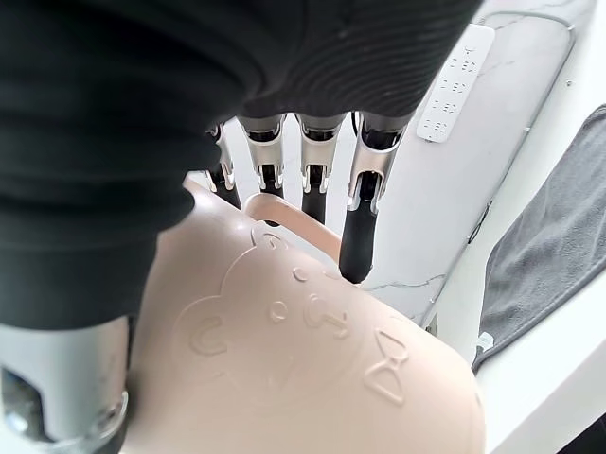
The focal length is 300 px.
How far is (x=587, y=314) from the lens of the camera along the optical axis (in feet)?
0.776

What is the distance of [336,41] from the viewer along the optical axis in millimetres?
57

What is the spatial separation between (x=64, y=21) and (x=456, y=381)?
0.400 ft

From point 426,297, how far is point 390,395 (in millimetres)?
838

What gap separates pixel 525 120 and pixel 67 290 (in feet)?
2.585

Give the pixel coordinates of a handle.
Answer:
(290,217)

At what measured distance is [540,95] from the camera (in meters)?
0.571

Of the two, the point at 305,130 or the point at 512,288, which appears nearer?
the point at 305,130

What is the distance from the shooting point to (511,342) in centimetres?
33.5

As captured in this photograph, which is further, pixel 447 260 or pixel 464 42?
pixel 447 260

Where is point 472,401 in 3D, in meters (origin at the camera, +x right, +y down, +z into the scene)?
(0.056, 0.049, 0.092)

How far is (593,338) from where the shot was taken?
0.724 ft

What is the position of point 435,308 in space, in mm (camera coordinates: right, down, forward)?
(383, 178, 784)

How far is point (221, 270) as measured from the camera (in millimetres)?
90

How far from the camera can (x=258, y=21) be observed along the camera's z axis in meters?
0.047

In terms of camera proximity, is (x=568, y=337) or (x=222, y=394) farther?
(x=568, y=337)

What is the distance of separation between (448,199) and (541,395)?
1.773 feet

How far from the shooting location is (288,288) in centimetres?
9.4
